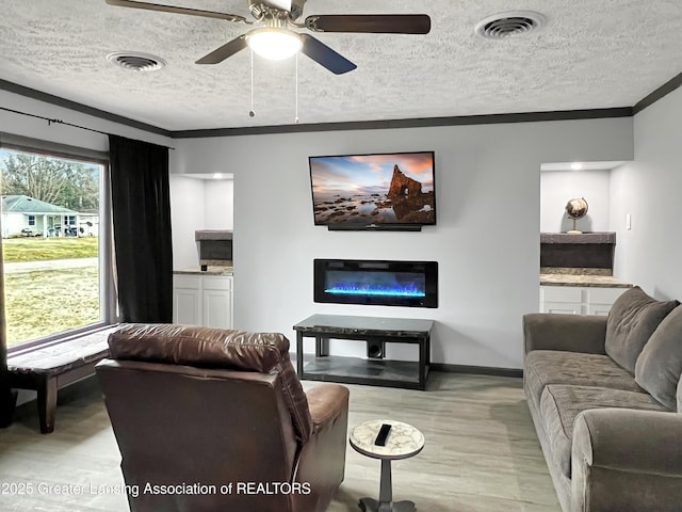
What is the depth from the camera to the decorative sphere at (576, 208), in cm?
505.9
